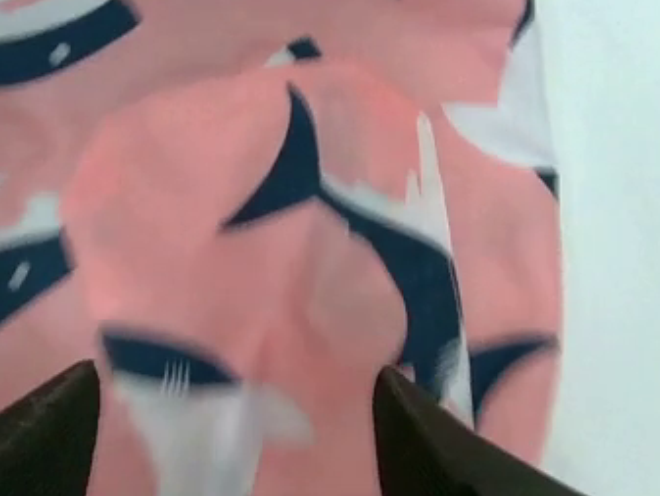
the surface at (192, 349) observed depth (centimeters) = 22.1
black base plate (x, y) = No black base plate in this image.
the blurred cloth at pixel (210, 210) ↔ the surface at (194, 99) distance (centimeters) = 3.3
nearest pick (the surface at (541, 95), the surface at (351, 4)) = surface at (351, 4)
